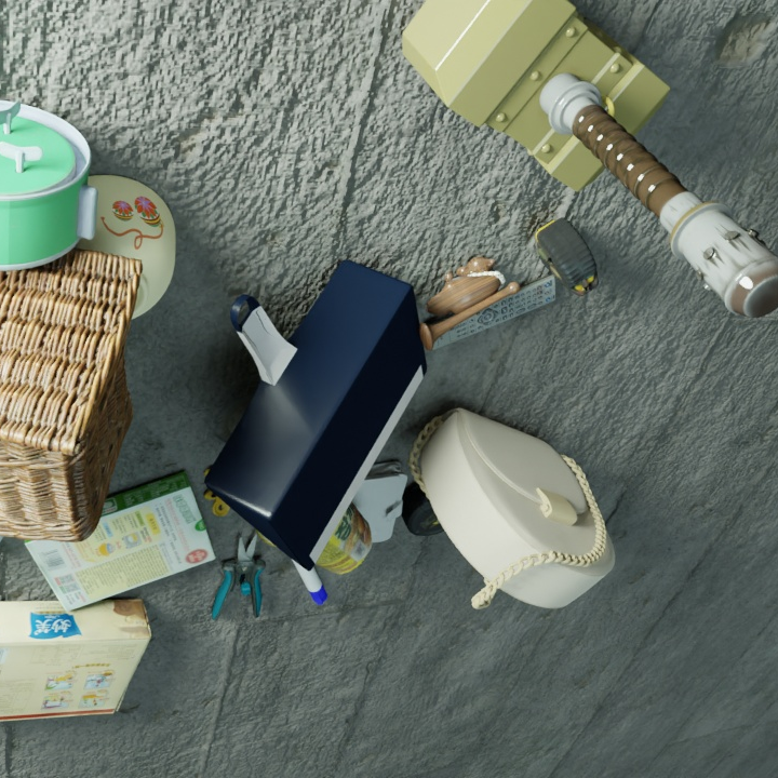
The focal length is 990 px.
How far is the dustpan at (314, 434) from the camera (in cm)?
85.3
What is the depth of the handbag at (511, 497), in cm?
103.4
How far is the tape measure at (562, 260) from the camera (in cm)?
90.1
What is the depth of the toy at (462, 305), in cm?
90.3
